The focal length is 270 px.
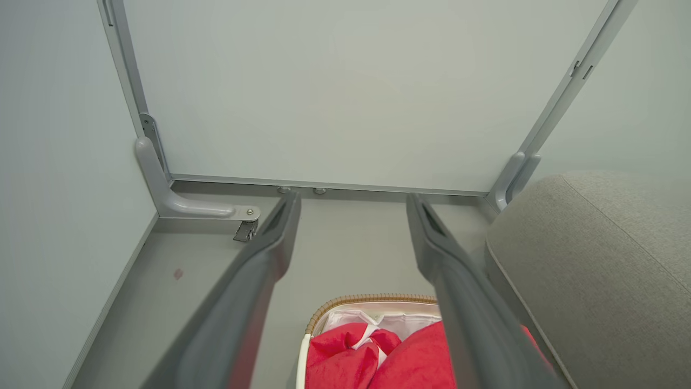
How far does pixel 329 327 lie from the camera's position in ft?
1.28

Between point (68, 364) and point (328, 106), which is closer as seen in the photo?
point (68, 364)

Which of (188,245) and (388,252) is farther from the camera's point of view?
(388,252)

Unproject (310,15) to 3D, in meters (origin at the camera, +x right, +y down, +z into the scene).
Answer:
(-0.070, -0.321, 0.490)

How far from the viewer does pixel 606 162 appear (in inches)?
33.92

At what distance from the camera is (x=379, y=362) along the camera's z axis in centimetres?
37.1

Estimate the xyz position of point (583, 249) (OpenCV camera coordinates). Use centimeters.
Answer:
(38.3, 10.5, 41.0)

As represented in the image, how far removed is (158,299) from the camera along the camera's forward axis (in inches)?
19.61

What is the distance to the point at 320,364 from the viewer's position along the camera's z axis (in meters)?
0.33

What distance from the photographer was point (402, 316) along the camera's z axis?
0.45m

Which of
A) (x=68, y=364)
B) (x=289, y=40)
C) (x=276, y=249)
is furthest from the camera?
(x=289, y=40)

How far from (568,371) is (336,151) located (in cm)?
62.3

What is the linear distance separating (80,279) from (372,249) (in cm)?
56.3

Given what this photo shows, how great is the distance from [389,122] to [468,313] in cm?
63.1

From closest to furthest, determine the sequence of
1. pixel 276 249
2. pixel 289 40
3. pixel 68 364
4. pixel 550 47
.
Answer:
pixel 276 249, pixel 68 364, pixel 289 40, pixel 550 47

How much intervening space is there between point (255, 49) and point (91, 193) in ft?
1.21

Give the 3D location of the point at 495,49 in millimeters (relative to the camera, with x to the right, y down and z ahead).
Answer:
(334, -305, 581)

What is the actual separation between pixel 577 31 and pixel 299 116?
673 millimetres

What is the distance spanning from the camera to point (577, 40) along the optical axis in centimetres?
59.3

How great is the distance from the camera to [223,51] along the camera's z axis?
1.653 ft

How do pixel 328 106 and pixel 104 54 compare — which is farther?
pixel 328 106

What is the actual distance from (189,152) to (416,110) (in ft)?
1.85

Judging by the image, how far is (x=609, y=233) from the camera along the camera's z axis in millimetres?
393
